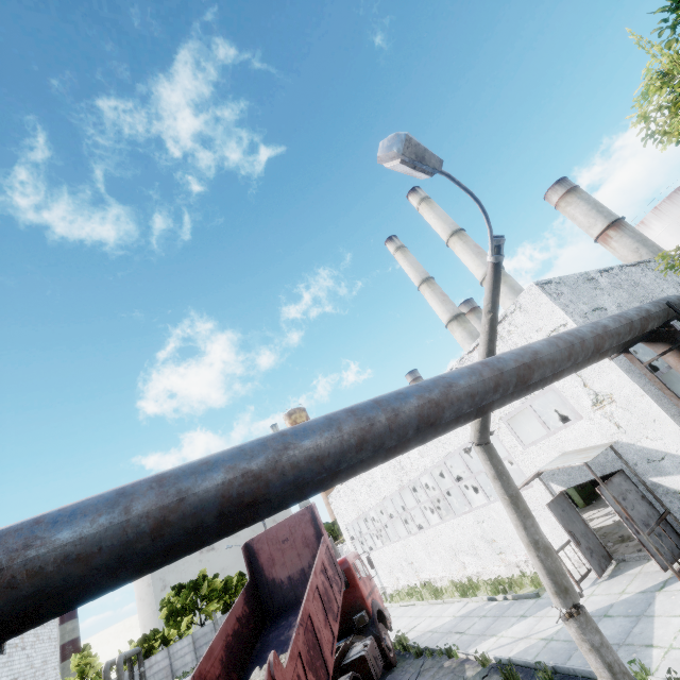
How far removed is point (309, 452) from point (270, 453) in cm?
37

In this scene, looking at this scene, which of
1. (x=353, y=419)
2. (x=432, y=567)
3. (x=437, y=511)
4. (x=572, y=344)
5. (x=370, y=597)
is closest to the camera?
(x=353, y=419)

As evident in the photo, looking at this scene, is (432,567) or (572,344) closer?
(572,344)

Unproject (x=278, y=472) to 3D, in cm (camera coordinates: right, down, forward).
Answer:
(-55, 119, 306)

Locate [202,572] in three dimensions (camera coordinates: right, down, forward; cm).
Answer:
(-2149, 3625, 5309)

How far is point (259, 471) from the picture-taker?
3.00 metres

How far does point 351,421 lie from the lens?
11.6 feet

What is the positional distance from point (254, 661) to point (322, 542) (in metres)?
3.48

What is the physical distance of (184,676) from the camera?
41.0m

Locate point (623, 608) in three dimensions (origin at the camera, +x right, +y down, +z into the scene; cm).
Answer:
(685, 649, 823)

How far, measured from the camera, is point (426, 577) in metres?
19.6

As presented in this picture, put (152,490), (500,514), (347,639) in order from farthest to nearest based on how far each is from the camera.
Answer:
1. (500,514)
2. (347,639)
3. (152,490)

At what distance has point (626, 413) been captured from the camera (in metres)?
9.50

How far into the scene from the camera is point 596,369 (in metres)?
9.91

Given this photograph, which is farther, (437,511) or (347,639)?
(437,511)

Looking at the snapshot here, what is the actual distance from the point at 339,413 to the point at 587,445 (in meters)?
10.6

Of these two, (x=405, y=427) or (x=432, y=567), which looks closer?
(x=405, y=427)

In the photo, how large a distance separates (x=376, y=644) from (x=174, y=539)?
11751 millimetres

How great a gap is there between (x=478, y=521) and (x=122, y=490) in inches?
642

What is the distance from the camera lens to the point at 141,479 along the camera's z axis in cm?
282

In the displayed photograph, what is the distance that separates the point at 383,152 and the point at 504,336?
9801 mm

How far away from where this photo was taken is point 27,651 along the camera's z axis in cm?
2570

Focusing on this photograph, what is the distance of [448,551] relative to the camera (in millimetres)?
17391
